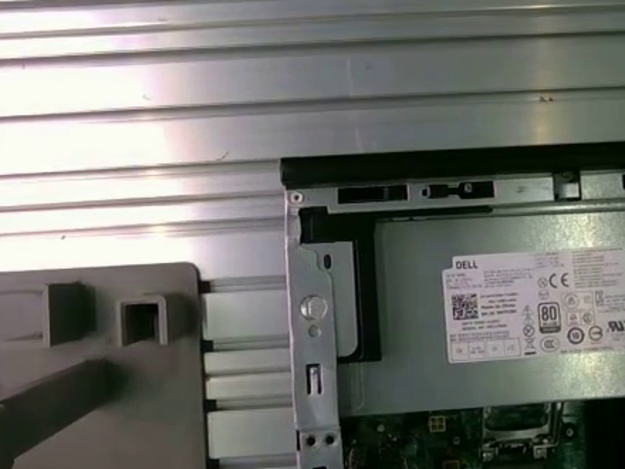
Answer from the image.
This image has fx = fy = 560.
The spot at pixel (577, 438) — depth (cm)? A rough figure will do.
35
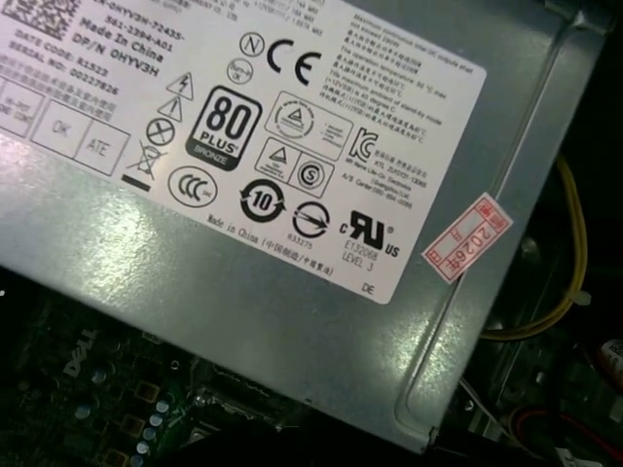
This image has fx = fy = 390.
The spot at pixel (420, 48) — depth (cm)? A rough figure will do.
6
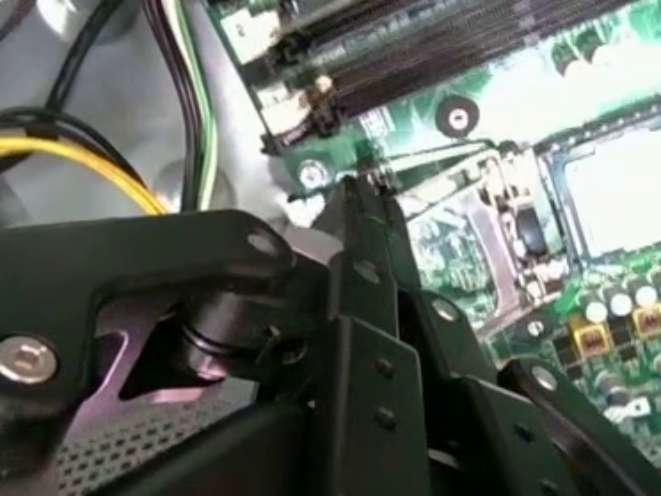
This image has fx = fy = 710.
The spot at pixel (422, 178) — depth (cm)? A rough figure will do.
20
